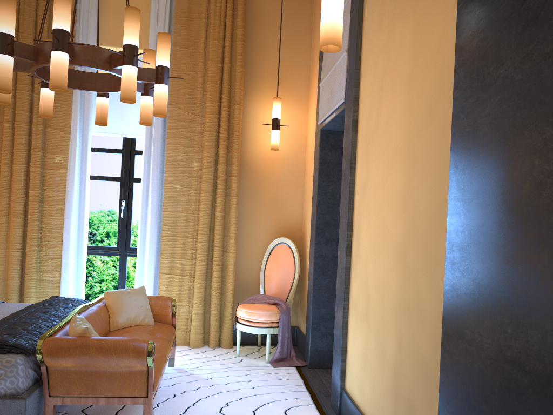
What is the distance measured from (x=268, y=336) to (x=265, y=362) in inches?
9.5

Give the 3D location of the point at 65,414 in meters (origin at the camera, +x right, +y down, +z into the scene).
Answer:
(-1.35, 1.26, 3.07)

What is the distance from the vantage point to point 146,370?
2.68 meters

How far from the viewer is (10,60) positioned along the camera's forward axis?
2.65 m

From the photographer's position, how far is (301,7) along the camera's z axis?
5132 millimetres

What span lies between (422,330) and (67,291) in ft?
12.2

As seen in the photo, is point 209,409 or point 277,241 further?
point 277,241

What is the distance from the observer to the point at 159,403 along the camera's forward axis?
10.9 feet

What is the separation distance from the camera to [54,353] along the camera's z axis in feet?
8.43

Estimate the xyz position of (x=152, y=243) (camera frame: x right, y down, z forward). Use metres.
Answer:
(-1.24, 0.26, 4.78)

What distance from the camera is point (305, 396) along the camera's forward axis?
11.8 feet

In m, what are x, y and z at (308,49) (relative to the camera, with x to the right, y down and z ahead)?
(0.34, -1.80, 5.14)

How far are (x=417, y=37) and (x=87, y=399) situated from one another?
257cm

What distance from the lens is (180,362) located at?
168 inches

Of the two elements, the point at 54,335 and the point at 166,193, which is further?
the point at 166,193

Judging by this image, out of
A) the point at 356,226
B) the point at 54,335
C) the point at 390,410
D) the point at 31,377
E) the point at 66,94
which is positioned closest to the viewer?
the point at 390,410

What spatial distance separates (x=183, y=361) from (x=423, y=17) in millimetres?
3388

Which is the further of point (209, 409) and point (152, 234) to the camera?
point (152, 234)

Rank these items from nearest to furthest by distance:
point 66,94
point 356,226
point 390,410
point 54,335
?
point 390,410 → point 54,335 → point 356,226 → point 66,94

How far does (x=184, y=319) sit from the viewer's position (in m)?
4.83

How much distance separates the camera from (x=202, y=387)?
3677 millimetres

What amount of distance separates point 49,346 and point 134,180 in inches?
111

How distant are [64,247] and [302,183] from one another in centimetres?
248
